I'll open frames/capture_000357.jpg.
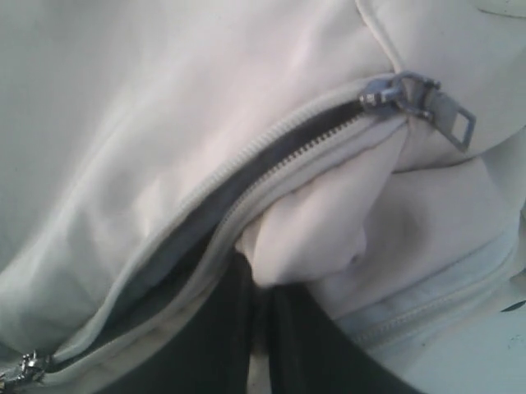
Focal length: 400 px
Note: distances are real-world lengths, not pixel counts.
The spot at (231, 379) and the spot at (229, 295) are 1.2 inches apart.
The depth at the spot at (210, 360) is 2.6 inches.
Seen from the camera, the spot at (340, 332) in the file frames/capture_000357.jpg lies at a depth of 3.1 inches.
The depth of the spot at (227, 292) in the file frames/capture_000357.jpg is 3.6 inches.
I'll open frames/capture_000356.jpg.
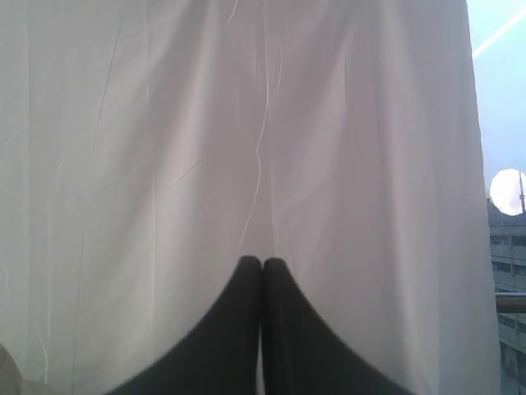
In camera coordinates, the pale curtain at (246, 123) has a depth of 31.9 inches.
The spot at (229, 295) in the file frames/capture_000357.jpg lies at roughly 3.6 inches from the camera.
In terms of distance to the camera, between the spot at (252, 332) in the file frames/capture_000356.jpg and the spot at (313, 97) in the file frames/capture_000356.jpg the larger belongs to the spot at (313, 97) in the file frames/capture_000356.jpg.
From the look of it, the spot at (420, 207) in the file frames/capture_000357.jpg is 4.3 inches from the camera.
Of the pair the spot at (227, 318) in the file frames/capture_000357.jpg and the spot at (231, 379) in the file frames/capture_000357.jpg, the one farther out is the spot at (227, 318) in the file frames/capture_000357.jpg.
